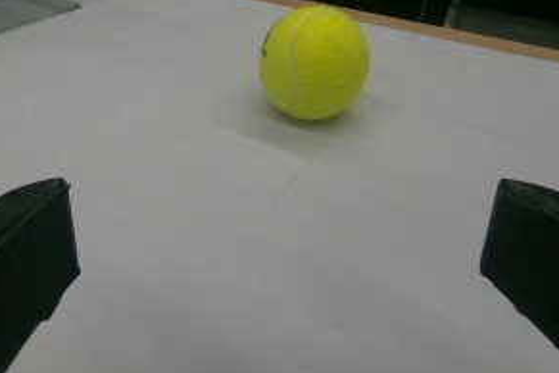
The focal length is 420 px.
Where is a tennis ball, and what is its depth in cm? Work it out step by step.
Location: (314, 66)
Endpoints: (315, 6), (315, 118)
Size in the image = 118 - 6 = 112 px
True size ≈ 6.1 cm
Depth = focal length * true size / size in the image = 420 * 6.1 / 112 = 22.9 cm
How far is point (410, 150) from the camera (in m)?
0.244
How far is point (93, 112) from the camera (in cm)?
26.8
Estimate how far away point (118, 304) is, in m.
0.159
